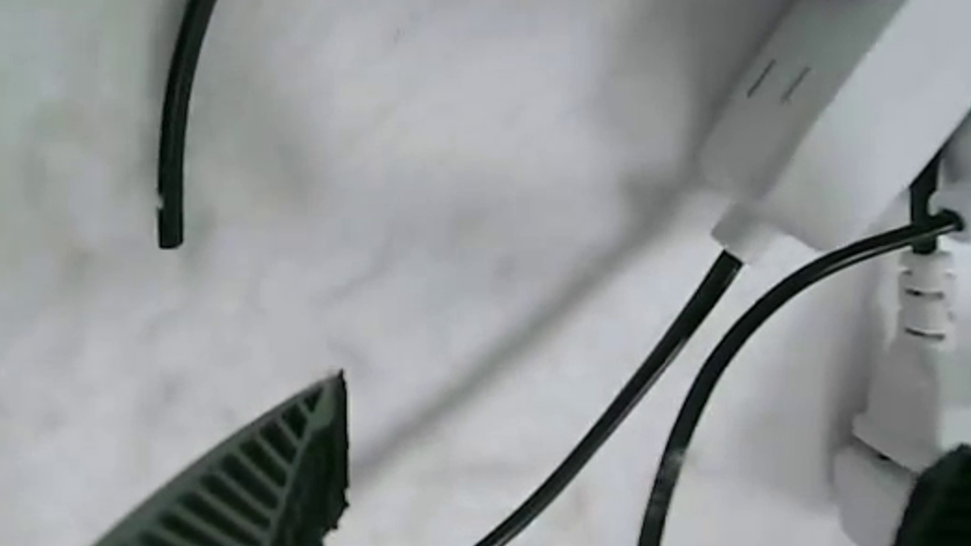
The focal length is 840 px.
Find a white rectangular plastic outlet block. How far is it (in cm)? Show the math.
Pixel: (863, 81)
Endpoints: (794, 7), (952, 131)
Span in pixels = sqrt((952 - 794)^2 + (131 - 7)^2) = 201 px
Real span ≈ 3.2 cm
Depth = focal length * real span / span in pixels = 840 * 3.2 / 201 = 13.4 cm
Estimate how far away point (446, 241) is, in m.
0.160
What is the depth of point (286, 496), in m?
0.100
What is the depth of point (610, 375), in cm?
16.8
